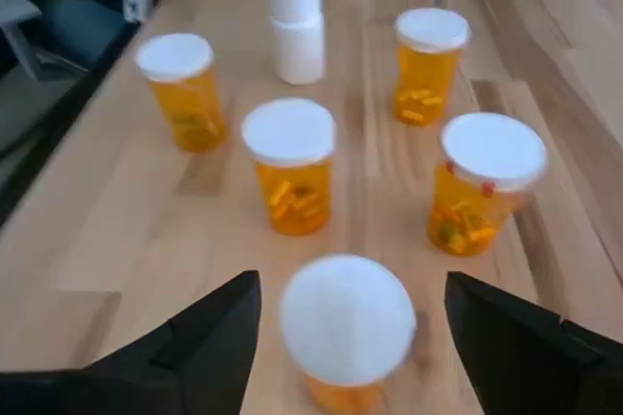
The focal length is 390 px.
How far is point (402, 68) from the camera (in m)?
0.265
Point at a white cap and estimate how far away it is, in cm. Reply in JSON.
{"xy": [347, 321], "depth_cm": 12.9}
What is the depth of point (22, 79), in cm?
179.8
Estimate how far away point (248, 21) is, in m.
0.403
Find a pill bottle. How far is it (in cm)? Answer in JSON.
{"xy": [490, 169], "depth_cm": 16.9}
